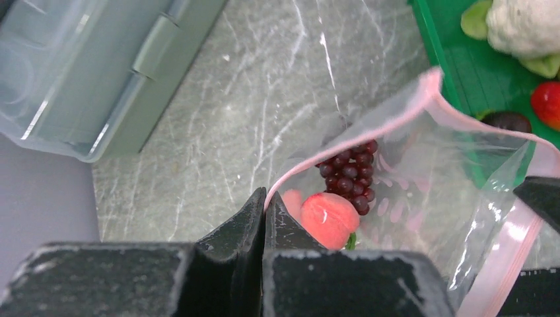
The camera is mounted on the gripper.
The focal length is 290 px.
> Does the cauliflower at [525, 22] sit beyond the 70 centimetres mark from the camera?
No
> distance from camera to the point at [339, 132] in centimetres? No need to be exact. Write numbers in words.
Forty-eight centimetres
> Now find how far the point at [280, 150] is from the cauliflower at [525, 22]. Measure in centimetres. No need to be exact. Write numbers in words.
Thirty-eight centimetres
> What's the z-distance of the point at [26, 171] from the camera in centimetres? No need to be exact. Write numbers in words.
Forty-eight centimetres
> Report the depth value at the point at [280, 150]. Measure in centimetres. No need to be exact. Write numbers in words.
Fifty centimetres
